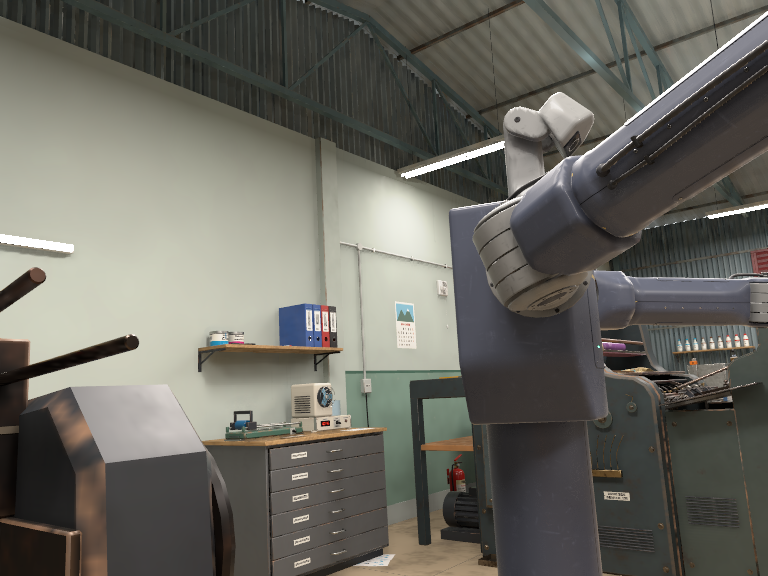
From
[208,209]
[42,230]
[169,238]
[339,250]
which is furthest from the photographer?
[339,250]

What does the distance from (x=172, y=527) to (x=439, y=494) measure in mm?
5688

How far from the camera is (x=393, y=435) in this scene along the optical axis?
5.64 metres

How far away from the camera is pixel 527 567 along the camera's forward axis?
0.87m

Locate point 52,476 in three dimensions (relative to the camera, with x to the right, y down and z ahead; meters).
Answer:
(-0.347, 0.197, 0.659)

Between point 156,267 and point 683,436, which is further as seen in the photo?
point 156,267

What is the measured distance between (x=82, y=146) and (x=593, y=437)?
3.54 metres

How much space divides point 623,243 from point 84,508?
1.985ft

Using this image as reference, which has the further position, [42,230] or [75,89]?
[75,89]

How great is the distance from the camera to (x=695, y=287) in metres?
1.22

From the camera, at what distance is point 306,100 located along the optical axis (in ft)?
16.79

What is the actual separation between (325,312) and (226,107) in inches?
66.75

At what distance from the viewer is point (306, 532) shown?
382.8 cm

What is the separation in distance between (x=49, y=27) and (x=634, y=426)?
4.20 meters

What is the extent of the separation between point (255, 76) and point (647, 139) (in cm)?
454.2

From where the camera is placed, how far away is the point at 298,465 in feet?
12.65

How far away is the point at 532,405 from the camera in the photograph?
0.85 meters

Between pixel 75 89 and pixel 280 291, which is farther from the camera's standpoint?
pixel 280 291

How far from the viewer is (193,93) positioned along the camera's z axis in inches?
175.77

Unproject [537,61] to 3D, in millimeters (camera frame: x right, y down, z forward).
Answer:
(1610, -2375, 6599)

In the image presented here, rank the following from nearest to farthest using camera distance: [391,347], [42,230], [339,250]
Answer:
[42,230], [339,250], [391,347]

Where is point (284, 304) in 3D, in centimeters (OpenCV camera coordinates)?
(-76.6, 12.7, 484.7)

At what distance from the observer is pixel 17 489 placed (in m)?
0.71
